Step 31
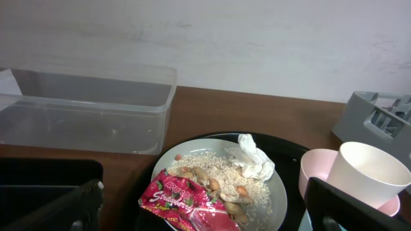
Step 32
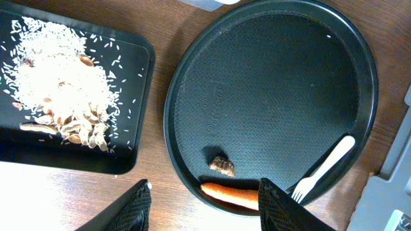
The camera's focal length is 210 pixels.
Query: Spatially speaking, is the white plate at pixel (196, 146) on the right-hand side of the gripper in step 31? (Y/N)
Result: N
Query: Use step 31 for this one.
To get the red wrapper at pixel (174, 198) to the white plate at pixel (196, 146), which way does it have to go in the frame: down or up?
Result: up
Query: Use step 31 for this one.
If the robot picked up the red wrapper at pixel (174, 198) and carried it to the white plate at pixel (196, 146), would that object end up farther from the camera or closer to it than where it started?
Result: farther
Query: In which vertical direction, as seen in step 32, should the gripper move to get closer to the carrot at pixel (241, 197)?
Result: down
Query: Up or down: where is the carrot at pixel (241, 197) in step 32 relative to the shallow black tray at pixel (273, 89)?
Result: down
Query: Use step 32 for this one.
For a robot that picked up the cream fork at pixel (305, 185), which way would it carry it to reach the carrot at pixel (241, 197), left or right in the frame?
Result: left
